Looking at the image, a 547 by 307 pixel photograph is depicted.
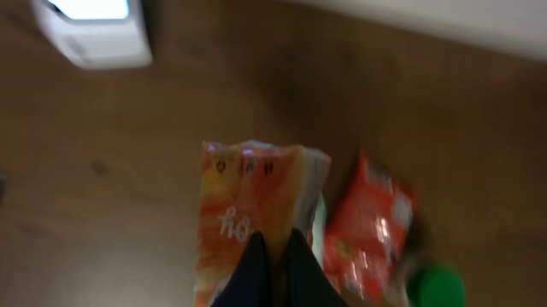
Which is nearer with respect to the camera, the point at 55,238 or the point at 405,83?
the point at 55,238

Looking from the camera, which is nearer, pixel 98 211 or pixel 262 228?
pixel 262 228

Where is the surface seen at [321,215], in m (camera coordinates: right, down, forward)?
(0.069, 0.085, 0.375)

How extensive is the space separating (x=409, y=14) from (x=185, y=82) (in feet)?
1.178

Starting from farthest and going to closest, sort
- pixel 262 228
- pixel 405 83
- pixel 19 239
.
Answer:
pixel 405 83 → pixel 19 239 → pixel 262 228

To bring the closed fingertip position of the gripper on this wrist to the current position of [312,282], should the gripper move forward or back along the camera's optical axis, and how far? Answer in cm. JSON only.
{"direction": "back", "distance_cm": 3.4}

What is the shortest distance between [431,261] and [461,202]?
0.111m

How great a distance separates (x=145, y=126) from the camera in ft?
1.130

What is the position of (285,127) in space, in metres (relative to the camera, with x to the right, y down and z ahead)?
(0.021, -0.035, 0.388)

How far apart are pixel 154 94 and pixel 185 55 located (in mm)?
67

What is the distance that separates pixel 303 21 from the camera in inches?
16.21

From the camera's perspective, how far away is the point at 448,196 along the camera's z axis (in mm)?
445

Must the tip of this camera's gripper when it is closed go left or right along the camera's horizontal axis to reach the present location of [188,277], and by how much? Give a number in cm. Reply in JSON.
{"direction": "left", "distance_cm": 10.1}

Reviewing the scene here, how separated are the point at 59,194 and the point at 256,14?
34.1 centimetres

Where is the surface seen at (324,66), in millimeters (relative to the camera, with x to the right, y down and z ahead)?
(79, -127, 413)

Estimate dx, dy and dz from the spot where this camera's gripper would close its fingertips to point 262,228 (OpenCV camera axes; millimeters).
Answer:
(-3, -9, -2)

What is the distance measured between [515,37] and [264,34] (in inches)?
17.12

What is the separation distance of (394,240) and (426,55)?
31.3 centimetres

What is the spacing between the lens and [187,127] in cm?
35.6

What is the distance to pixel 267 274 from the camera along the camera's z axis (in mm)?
76

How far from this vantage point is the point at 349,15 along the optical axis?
43.1 centimetres

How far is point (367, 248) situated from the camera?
1.172 ft

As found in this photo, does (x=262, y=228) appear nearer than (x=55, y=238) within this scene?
Yes

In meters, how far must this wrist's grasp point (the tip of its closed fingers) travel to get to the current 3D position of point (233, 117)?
0.293

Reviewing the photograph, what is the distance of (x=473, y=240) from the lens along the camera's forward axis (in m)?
0.450

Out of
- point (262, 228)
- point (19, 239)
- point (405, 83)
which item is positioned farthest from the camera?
point (405, 83)

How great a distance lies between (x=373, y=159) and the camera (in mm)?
418
